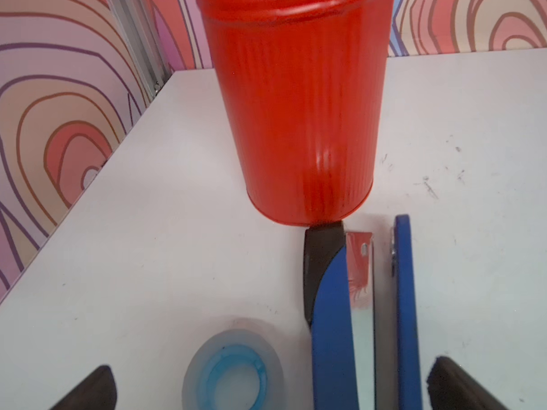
### What's the distance from the claw tips to the translucent tape roll at (234, 391) (inches)? Just the number.
3.0

### can u tell if the blue stapler at (334, 366) is left or right of gripper
right

### Report the distance the blue stapler at (334, 366) lies ahead of the fingertips along the gripper's heading. Measure in inches. Just the number.
1.3

